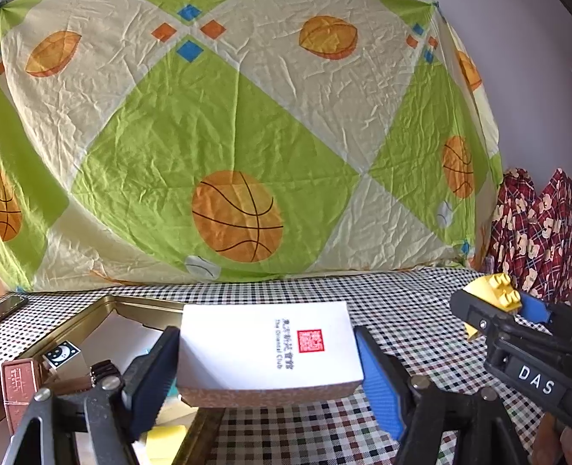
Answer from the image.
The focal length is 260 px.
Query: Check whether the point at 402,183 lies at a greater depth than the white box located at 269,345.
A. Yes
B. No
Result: A.
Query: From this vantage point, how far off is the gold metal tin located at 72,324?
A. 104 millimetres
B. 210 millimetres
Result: B.
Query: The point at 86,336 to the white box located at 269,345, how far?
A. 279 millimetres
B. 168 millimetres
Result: A.
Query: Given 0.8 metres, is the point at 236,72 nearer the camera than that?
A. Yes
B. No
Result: A.
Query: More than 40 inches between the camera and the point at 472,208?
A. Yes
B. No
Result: B.
